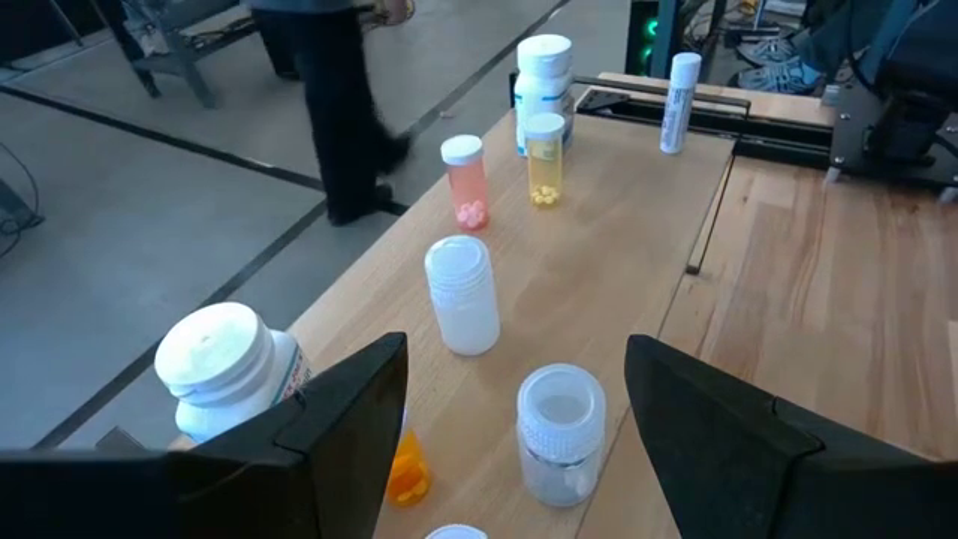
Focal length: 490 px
Prompt: If pixel rows were numbered from the bottom of the photo upward, which of the orange-pink bottle at (460, 148) or the seemingly orange bottle at (407, 487) would sit on a lower-numbered row?
(A) the seemingly orange bottle
(B) the orange-pink bottle
Response: A

Prompt: Held up as a printed transparency and seen from its reverse side, which side of the white bottle at (231, 366) would the seemingly orange bottle at (407, 487) be on, left or right?
(A) right
(B) left
Response: B

Prompt: To drag the orange-pink bottle at (460, 148) away from the white bottle at (231, 366), should I pull it rightward in the picture?
(A) no
(B) yes
Response: B

Prompt: If a background remover erased everything farther away than the nearer of the white bottle at (231, 366) and the orange-pink bottle at (460, 148), would the white bottle at (231, 366) survive?
(A) no
(B) yes
Response: B

